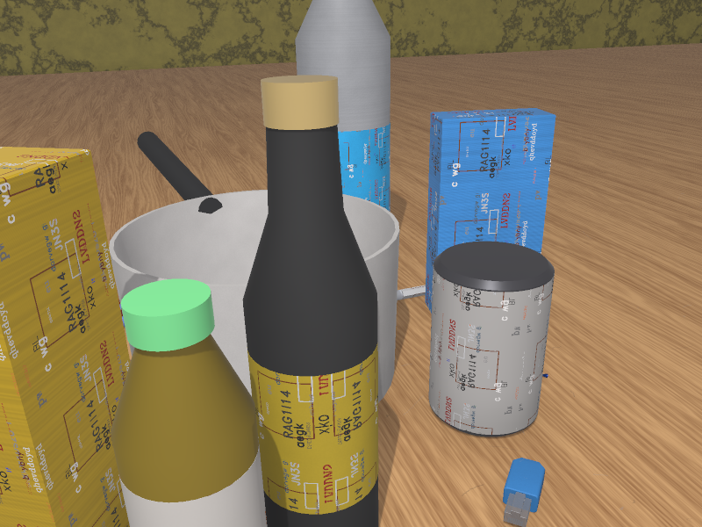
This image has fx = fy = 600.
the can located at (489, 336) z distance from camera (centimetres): 35.7
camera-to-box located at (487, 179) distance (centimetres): 49.0
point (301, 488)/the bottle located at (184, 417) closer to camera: bottle located at (184, 417)
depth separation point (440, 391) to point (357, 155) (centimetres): 16.4
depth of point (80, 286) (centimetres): 26.4
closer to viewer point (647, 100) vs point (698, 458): point (698, 458)
